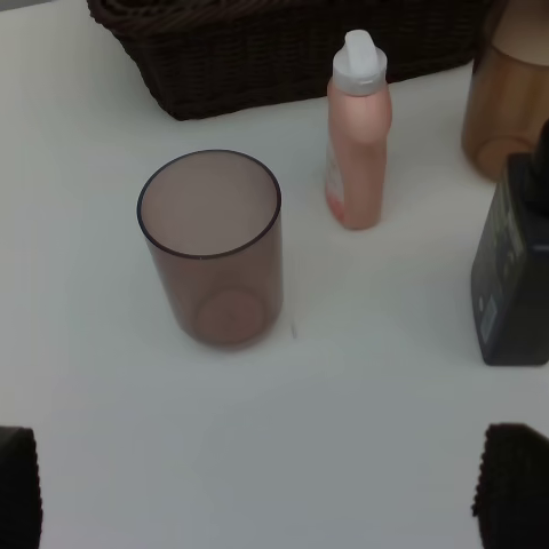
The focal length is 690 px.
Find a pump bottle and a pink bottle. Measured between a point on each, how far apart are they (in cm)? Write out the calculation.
Pump bottle: at (543, 263), depth ~ 30.6 cm
Pink bottle: at (359, 137), depth ~ 38.4 cm
Difference across the image ~ 9.6 cm
Depth difference = 38.4 - 30.6 = 7.8 cm
Distance = sqrt(difference across the image**2 + depth difference**2) = sqrt(9.6**2 + 7.8**2) = 12.4 cm
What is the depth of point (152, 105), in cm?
53.5
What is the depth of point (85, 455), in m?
0.38
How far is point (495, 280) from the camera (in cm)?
35.9
